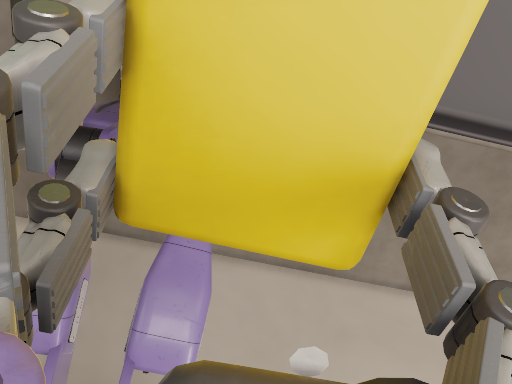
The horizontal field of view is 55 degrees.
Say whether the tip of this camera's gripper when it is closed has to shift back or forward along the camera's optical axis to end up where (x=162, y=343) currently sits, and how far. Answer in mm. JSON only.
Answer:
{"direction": "forward", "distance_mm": 529}

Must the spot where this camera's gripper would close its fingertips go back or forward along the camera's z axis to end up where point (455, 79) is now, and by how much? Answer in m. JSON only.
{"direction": "forward", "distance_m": 0.219}

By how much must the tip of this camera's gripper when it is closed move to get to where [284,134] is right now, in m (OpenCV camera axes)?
(0.007, -0.005, -0.012)

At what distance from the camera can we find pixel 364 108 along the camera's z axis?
0.135m

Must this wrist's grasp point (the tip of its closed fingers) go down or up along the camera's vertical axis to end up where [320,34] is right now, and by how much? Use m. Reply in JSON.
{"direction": "up", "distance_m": 0.028}

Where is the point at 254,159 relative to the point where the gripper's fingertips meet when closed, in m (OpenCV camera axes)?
(-0.002, 0.002, -0.007)

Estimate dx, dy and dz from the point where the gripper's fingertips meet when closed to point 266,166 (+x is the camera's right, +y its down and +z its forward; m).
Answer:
(0.002, 0.004, -0.006)

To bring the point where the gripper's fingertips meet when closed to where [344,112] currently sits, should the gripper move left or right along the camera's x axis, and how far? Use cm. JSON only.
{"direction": "right", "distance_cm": 2.3}

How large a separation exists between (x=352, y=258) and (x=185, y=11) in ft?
0.317

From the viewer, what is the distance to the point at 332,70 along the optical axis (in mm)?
129

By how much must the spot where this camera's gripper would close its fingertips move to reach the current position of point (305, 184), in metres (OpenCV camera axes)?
(0.014, 0.009, -0.003)

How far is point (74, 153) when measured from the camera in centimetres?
75.7

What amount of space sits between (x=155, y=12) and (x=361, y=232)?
0.302 feet

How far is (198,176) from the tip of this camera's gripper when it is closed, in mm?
21

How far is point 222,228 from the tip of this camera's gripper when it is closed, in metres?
0.029

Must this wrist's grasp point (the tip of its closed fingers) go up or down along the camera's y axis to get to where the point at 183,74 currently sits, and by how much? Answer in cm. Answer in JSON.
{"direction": "up", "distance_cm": 2.0}

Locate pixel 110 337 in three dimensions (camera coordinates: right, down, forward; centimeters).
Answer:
(-37.5, 37.5, 126.4)

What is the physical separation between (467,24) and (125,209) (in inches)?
4.49

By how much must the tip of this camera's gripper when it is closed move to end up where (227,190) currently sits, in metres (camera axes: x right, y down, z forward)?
(-0.011, 0.011, 0.001)

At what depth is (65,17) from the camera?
0.357ft
